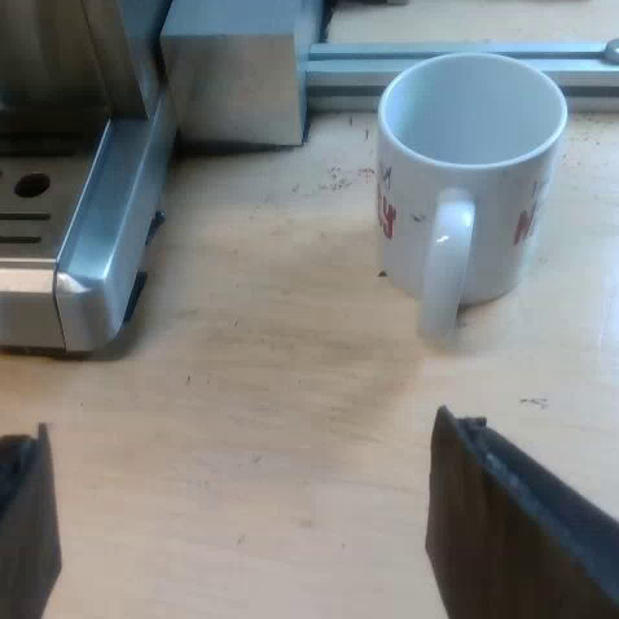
Input: How wide must the gripper open to fit around the white mug? Report lengths in cm.
Output: 7.5cm.
Input: Length of the white mug (longest side)? Report lengths in cm.
Output: 12.1cm.
Input: Tell me the distance between the metal block at x=233, y=69 and the white mug at x=474, y=153. Report lengths in cm.
Output: 14.6cm.
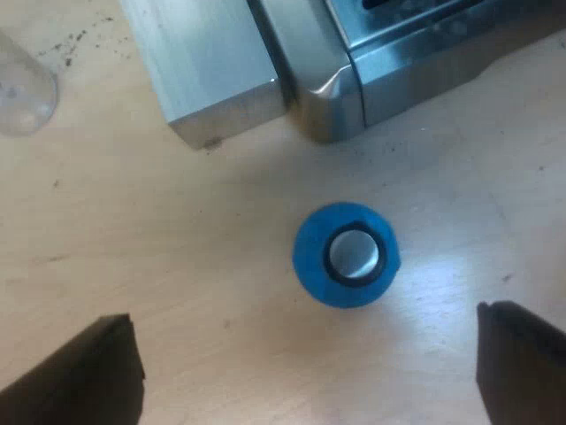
Input: How wide must the gripper open to fit around the blue tamper? Report lengths in cm.
Output: 5.0cm.
